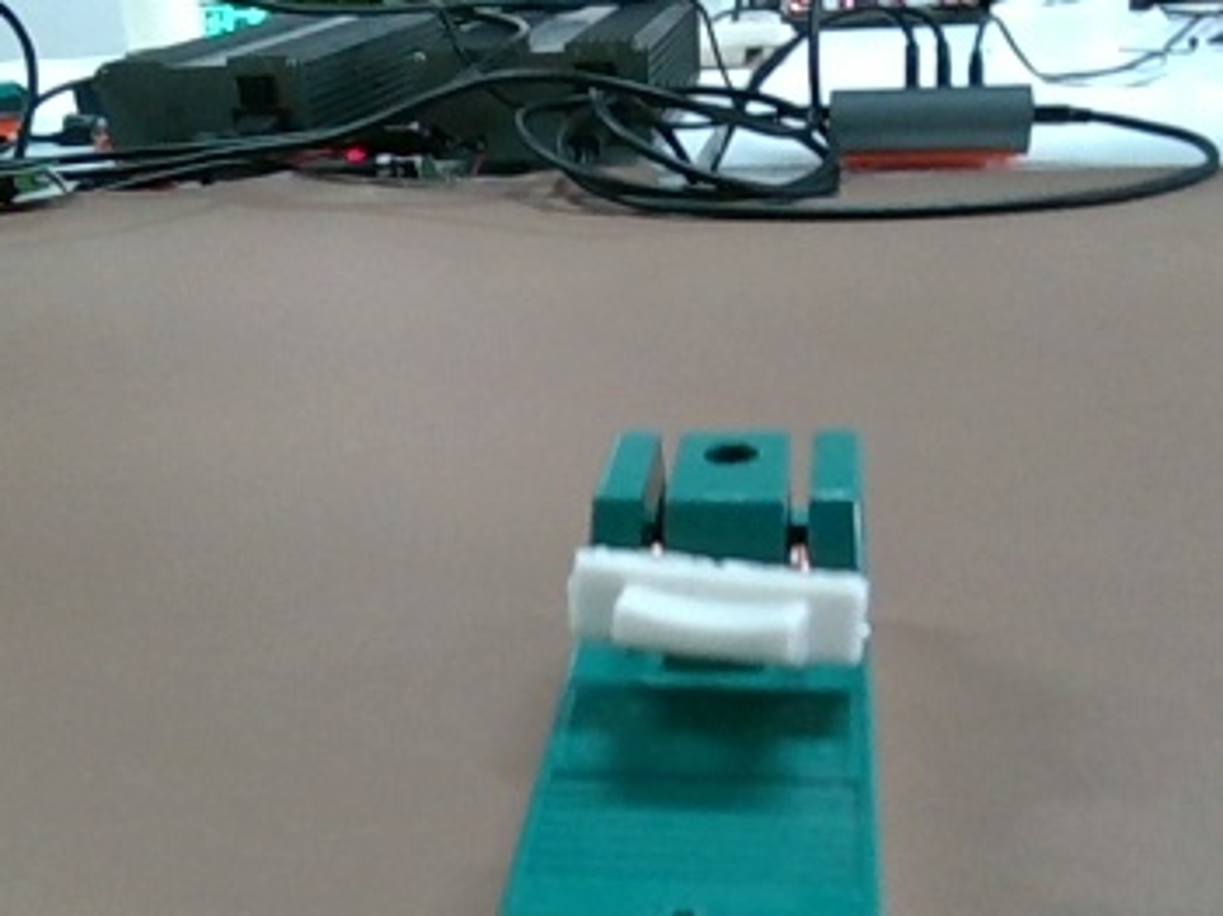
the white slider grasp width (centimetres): 1.2
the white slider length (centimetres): 3.8
